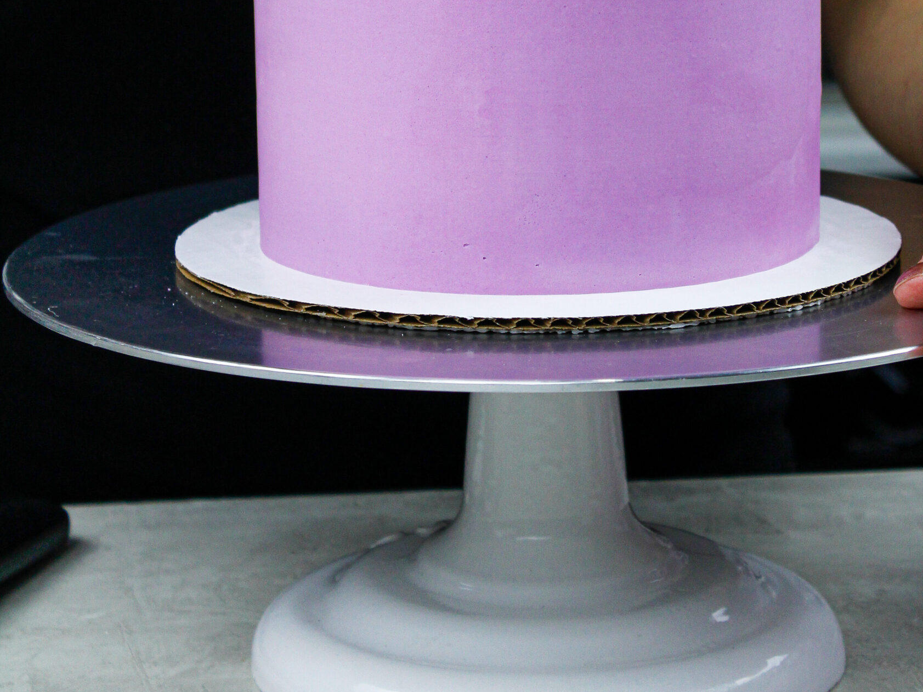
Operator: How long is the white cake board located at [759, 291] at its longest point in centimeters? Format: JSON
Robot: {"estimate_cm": 20.1}
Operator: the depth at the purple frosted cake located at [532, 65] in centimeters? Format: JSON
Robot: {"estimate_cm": 69.8}
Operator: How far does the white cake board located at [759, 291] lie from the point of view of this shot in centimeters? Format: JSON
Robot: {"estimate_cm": 71.2}
